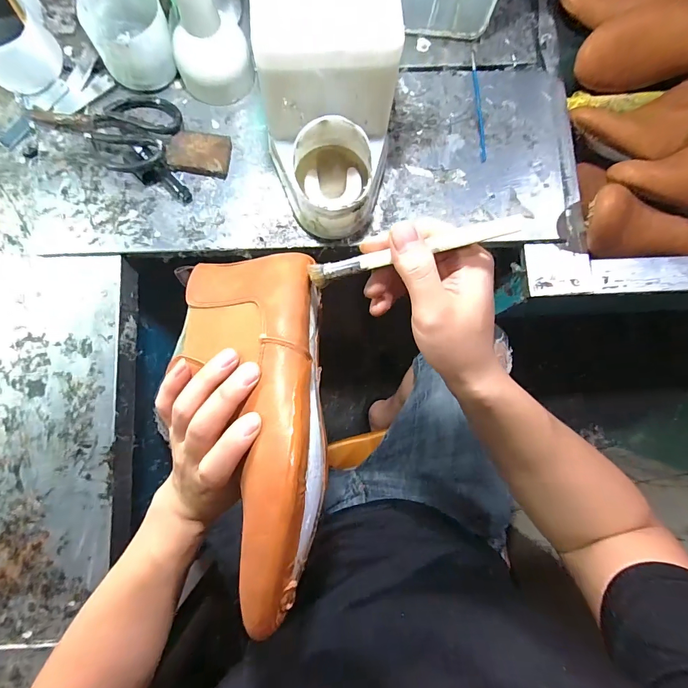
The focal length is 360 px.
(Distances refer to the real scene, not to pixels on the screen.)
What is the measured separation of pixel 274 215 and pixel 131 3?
30.1 centimetres

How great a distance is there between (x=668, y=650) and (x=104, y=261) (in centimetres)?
60.9

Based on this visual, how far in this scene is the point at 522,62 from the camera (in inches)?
19.28

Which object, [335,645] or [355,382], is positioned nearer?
[335,645]

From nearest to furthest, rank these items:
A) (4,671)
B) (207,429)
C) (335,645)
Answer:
(207,429), (335,645), (4,671)

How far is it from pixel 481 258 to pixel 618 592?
0.278m

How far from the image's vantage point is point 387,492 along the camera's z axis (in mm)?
533

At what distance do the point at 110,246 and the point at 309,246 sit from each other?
0.774 ft

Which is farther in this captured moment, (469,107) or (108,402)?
(469,107)

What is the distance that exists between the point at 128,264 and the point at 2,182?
0.595ft

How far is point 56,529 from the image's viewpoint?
390mm

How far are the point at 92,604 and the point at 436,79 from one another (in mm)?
699

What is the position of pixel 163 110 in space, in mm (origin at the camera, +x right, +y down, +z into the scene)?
(-224, -290, 446)

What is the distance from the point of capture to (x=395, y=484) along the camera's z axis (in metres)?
0.536

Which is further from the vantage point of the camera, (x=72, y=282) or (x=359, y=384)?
(x=359, y=384)

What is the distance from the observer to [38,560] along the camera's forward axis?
0.387 meters

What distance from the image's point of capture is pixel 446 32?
483mm

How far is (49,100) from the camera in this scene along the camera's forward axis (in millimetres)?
449

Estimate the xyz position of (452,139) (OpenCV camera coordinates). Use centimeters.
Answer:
(14.1, -26.6, 46.7)

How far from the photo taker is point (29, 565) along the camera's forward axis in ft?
1.269

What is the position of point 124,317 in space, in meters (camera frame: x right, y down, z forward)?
(-0.265, -0.032, 0.433)

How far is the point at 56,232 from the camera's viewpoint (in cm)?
42.7

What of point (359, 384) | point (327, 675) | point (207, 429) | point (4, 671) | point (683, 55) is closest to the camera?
point (207, 429)
